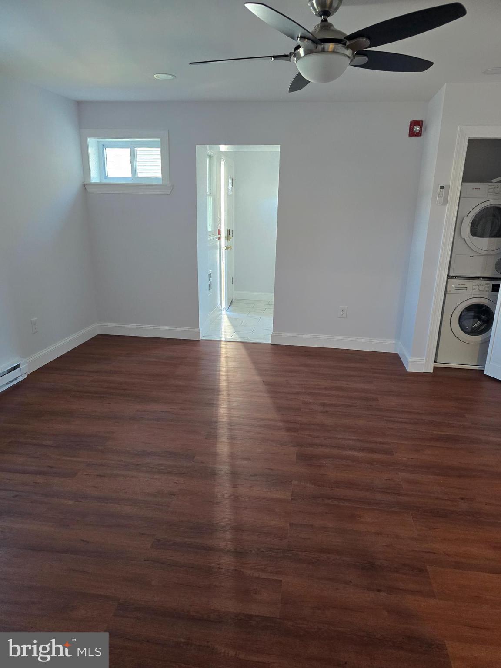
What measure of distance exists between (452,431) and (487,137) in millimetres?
2417

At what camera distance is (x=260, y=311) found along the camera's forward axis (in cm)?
620

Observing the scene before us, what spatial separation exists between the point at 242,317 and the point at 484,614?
4571 millimetres

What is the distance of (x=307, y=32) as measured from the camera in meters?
1.74

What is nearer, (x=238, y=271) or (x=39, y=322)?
(x=39, y=322)

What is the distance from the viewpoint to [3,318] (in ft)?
11.2

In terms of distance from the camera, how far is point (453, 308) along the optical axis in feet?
12.9

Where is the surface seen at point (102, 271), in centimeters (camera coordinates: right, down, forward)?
(-171, -72, 474)

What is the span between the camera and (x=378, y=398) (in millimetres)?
3412

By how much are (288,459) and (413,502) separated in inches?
29.1

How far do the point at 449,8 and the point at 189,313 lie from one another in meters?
3.65

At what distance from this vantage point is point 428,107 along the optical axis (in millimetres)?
3824

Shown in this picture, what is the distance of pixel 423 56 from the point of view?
8.73 ft

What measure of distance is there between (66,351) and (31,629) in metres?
3.18

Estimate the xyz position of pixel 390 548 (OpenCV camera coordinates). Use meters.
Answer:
(0.65, 1.00, 1.91)

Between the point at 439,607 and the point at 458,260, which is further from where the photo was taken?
the point at 458,260

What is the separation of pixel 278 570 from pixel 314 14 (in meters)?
2.57

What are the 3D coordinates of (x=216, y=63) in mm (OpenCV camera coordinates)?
(-233, -1848, 2812)

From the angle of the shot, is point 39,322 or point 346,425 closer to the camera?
point 346,425

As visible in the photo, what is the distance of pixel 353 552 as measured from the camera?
6.19 ft

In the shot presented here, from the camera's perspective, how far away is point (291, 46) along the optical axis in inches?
98.9

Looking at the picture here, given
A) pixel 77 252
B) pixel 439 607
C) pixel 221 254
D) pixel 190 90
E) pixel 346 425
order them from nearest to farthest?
pixel 439 607 < pixel 346 425 < pixel 190 90 < pixel 77 252 < pixel 221 254

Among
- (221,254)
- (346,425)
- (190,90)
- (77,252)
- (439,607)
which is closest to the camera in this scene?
(439,607)
